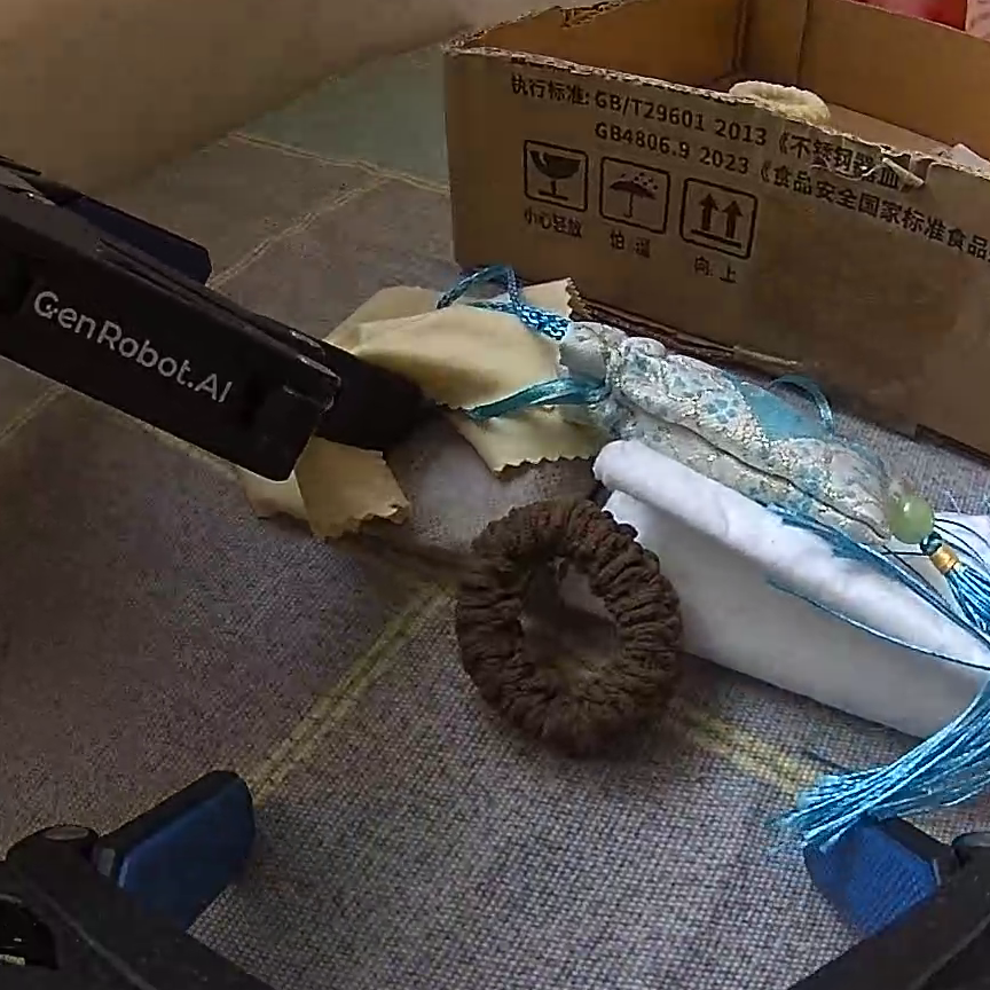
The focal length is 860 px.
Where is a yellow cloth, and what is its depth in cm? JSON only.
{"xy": [445, 352], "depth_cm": 18.4}
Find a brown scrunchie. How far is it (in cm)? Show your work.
Location: (571, 644)
Edge pixels: (500, 519), (635, 734)
Apparent size = sqrt((635 - 500)^2 + (734 - 519)^2) = 254 px
Physical size: about 4.6 cm
Depth = focal length * physical size / apparent size = 860 * 4.6 / 254 = 15.6 cm
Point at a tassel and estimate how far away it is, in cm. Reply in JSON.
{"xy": [937, 741], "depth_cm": 12.9}
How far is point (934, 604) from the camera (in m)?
0.136
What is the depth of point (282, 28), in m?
0.362
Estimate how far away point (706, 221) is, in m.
0.204
